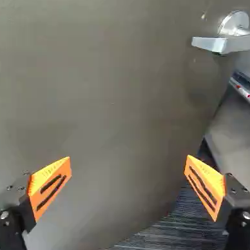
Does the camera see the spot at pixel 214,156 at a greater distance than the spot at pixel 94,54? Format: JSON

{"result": true}

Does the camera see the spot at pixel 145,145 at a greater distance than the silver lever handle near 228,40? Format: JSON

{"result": true}

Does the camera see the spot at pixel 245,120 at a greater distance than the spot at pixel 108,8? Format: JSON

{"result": true}

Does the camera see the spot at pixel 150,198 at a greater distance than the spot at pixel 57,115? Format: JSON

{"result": true}

